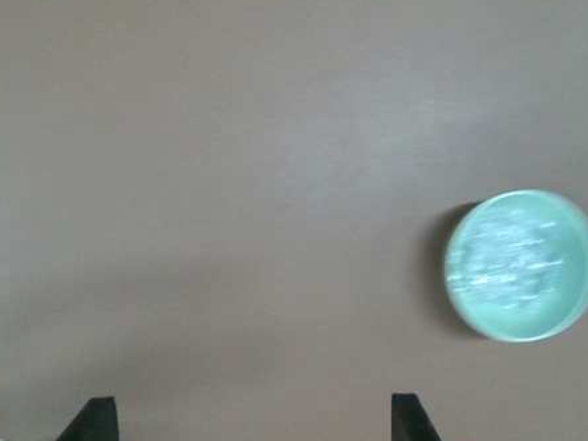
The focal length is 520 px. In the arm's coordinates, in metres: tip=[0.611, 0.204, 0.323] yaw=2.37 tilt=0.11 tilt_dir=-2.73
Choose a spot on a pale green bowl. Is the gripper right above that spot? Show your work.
Pale green bowl: pixel (522, 255)
Where the gripper would land: (260, 279)
Gap right in the image: about 0.246 m
Gap up in the image: about 0.020 m
Image right, in the arm's axes = (cos(yaw), sin(yaw)) = (cos(2.37), sin(2.37)) = (-0.717, 0.697)
Image up, in the arm's axes = (-sin(yaw), cos(yaw)) = (-0.697, -0.717)
Move = gap right * image right + gap up * image up = 0.246 * (-0.717, 0.697) + 0.020 * (-0.697, -0.717) = (-0.190, 0.157) m
Goal = tip + move = (0.611, 0.204) + (-0.190, 0.157) = (0.421, 0.361) m
Distance to move = sqrt((-0.190)^2 + 0.157^2) = 0.246 m
Lined up (within 0.02 m)? 0.246 >= 0.02, so no
